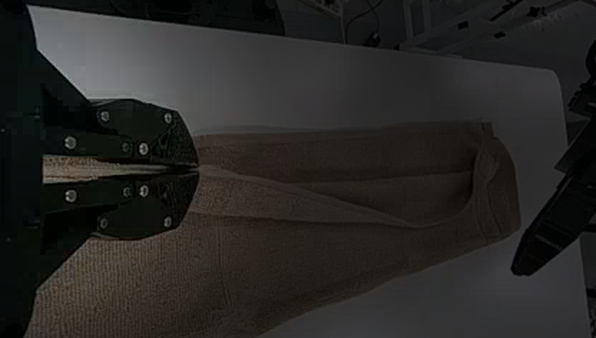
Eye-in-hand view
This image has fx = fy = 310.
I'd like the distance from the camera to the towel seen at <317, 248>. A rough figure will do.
0.28 meters.

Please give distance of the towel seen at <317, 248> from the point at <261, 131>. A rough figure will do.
0.11 meters.

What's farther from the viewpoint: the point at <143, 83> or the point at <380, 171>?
The point at <380, 171>.

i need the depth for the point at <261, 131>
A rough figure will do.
0.27 meters.

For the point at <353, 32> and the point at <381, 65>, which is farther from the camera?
The point at <353, 32>.

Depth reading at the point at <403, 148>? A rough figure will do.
0.35 meters.

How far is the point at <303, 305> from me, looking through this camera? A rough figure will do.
0.26 meters.

